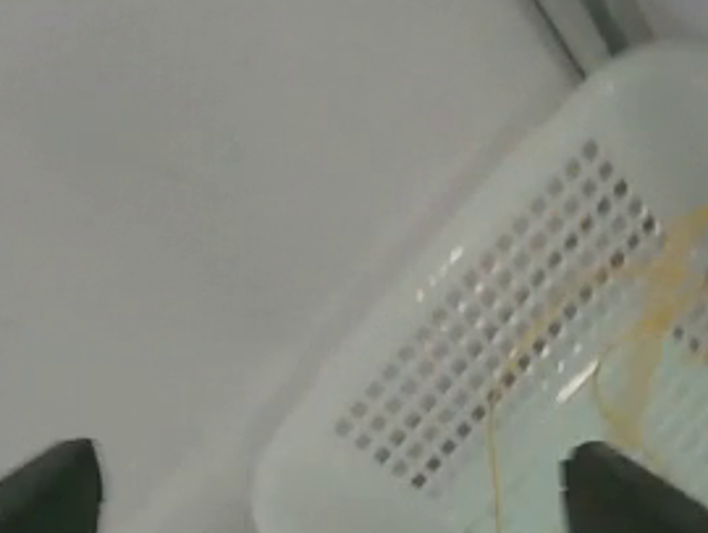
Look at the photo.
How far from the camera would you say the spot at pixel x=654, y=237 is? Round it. About 0.47 m
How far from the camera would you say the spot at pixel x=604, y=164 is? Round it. About 0.44 m
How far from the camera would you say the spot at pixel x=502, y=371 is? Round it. About 0.47 m
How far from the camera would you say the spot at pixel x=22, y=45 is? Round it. About 0.31 m
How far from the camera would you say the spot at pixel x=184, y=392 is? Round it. About 0.42 m
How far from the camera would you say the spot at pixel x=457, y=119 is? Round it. About 0.44 m
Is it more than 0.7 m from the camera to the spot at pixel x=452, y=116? No
